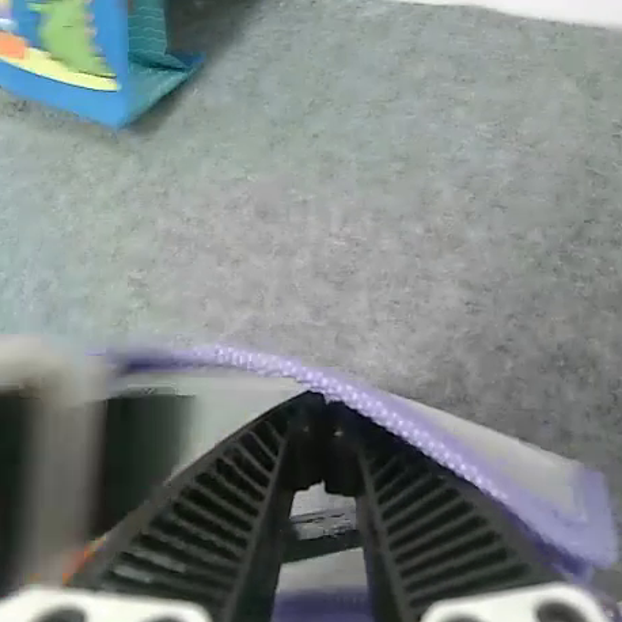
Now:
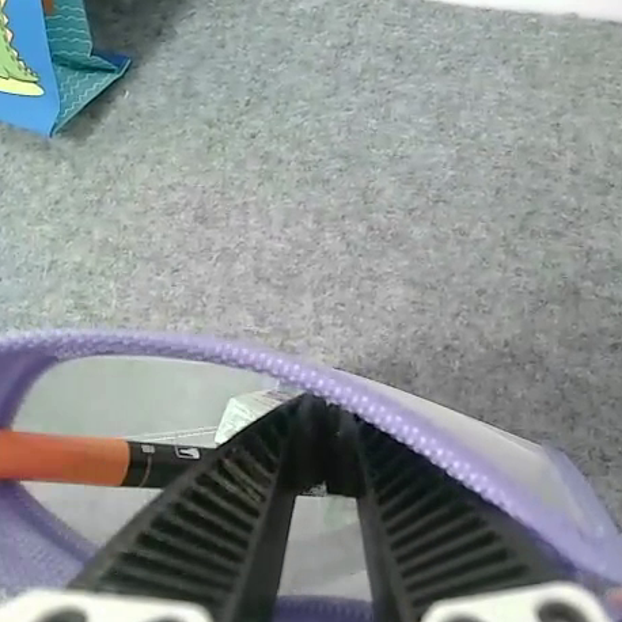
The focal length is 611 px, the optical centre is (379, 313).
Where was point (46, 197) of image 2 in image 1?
[113, 187]
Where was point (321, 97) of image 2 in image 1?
[383, 100]
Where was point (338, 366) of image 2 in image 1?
[391, 360]
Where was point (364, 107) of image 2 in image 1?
[425, 112]
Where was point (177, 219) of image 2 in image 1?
[239, 213]
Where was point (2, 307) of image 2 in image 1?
[65, 289]
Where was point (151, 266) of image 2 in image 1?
[212, 257]
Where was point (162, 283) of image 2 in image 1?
[221, 274]
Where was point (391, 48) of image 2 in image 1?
[454, 56]
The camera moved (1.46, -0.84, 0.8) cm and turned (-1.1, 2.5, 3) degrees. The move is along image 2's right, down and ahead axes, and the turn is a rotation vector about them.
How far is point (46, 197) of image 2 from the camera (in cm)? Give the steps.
In image 1: (113, 187)
Lens distortion: small
Without the rotation = (113, 187) rotated by (1.1, -2.5, -3) degrees = (73, 187)
Shift in x = 73 - 46 = 27 px
Pixels from centre = 73 - 379 = -306 px
Depth = (focal length * move right - pixels from centre * move ahead) / shift = (611 * 1.46 - (-306) * 0.8) / 27 = (892.06 - (-244.8)) / 27 = 1136.86 / 27 = 42.1 cm
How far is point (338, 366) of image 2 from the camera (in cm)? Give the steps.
In image 1: (391, 360)
Lens distortion: small
Without the rotation = (391, 360) rotated by (1.1, -2.5, -3) degrees = (366, 348)
Shift in x = 366 - 338 = 28 px
Pixels from centre = 366 - 379 = -13 px
Depth = (focal length * move right - pixels from centre * move ahead) / shift = (611 * 1.46 - (-13) * 0.8) / 28 = (892.06 - (-10.4)) / 28 = 902.46 / 28 = 32.2 cm
